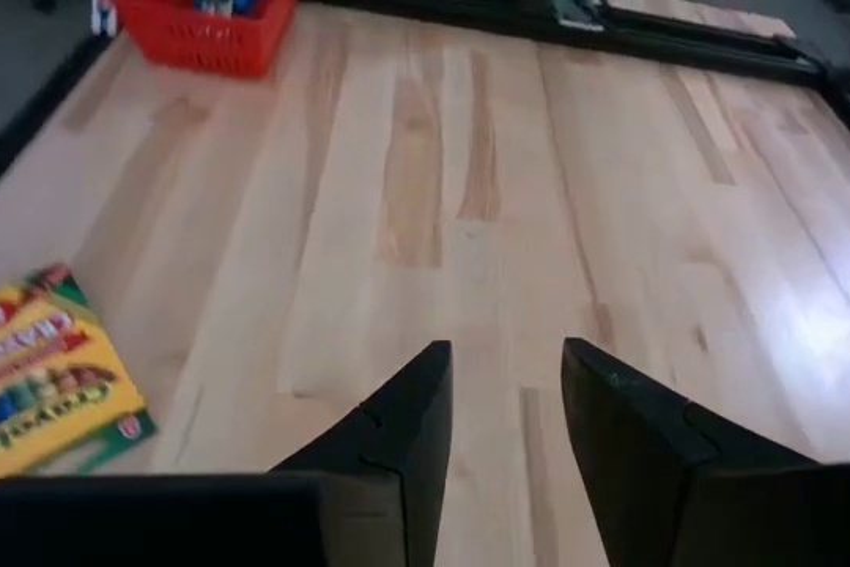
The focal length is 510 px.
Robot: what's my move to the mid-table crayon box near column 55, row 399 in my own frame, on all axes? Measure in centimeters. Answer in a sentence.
Relative to the gripper's fingertips, the mid-table crayon box is positioned 20 cm left, 8 cm down and 10 cm forward.
